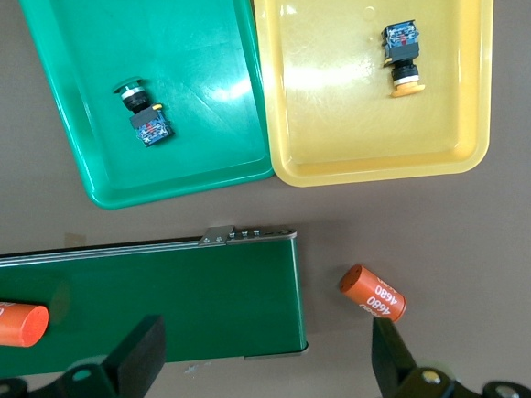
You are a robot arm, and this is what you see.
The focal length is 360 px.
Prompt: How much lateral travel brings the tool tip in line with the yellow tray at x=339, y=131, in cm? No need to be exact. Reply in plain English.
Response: The side offset from the fingertips to the yellow tray at x=339, y=131 works out to 7 cm to the right.

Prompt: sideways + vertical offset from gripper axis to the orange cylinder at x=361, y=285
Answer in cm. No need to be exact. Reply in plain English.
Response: The in-plane displacement from the gripper axis to the orange cylinder at x=361, y=285 amounts to 10 cm to the right and 9 cm down.

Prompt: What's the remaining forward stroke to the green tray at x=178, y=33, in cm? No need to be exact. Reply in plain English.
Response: Measured along the approach axis, the fingertips are short of the green tray at x=178, y=33 by 29 cm.

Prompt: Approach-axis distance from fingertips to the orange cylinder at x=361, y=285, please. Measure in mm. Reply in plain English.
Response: To be level with the orange cylinder at x=361, y=285, the gripper must still advance 283 mm.

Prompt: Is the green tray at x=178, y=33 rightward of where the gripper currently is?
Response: no

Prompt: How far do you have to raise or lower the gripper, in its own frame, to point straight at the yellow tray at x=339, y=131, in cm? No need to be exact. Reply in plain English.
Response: The up/down move of the end effector in its own frame that lines it up with the yellow tray at x=339, y=131 is 11 cm up.

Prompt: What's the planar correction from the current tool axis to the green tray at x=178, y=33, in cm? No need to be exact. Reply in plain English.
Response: The alignment correction needed for the green tray at x=178, y=33 in the gripper's own frame is 13 cm to the left and 23 cm up.

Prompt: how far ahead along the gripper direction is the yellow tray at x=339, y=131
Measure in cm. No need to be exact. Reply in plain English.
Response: In the pointing direction, the distance still to close between the jaws and the yellow tray at x=339, y=131 is 30 cm.

